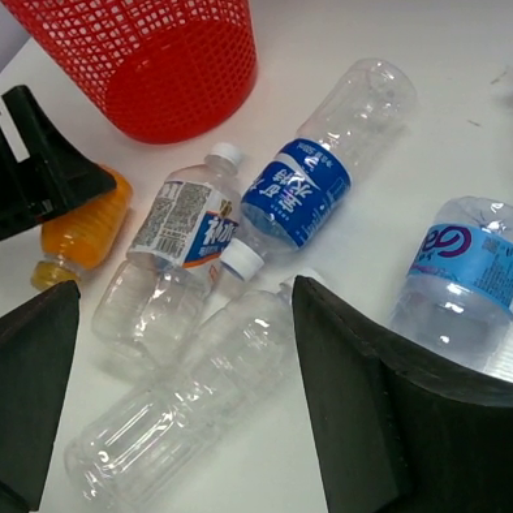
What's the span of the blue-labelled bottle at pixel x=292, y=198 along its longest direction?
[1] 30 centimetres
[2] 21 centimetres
2
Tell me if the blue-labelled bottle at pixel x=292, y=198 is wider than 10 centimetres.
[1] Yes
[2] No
2
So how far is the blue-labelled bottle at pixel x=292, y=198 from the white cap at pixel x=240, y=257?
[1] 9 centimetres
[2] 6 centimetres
2
